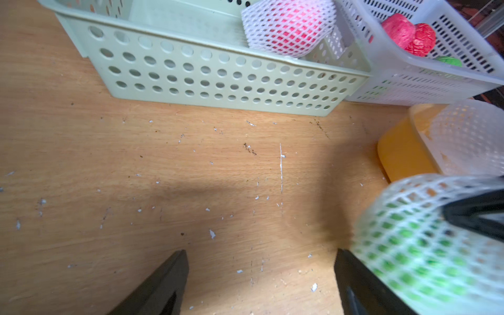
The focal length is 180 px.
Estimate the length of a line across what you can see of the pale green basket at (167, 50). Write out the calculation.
True span ≈ 27.9 cm
Edges: (71, 38), (368, 65)
Span in the image = √((368 - 71)² + (65 - 38)²) = 298 px
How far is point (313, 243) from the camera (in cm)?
18.6
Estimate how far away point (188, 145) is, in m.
0.187
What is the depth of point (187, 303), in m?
0.136
